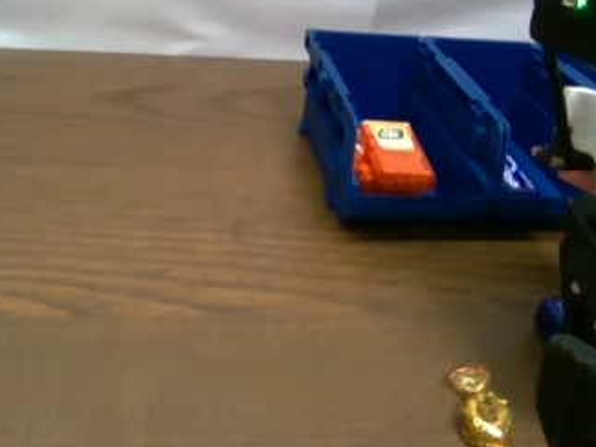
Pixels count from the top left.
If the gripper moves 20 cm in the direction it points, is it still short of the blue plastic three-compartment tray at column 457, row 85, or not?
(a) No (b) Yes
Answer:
b
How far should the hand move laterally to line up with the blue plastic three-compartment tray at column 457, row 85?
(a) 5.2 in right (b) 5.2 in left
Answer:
a
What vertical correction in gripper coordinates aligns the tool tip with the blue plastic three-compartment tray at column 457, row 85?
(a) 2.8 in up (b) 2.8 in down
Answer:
b
